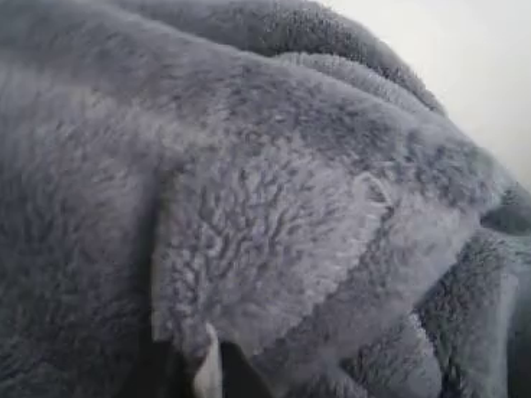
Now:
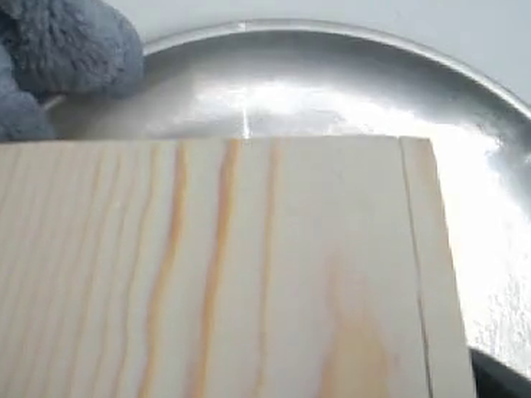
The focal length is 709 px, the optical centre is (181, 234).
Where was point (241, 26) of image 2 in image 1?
out of view
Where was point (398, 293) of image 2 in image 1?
out of view
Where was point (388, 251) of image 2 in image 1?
out of view
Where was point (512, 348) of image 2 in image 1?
out of view
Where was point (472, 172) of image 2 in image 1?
out of view
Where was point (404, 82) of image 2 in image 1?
out of view
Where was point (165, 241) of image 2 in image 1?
out of view
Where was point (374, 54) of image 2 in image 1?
out of view
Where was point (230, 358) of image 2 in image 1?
out of view
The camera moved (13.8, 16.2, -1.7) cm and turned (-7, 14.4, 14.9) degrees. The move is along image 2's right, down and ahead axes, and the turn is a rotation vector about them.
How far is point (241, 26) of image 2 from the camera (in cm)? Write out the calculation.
In image 1: out of view, so can't triangulate
Estimated depth ≈ 22.9 cm
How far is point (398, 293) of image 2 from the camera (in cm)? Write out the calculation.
In image 1: out of view, so can't triangulate
Estimated depth ≈ 9.1 cm
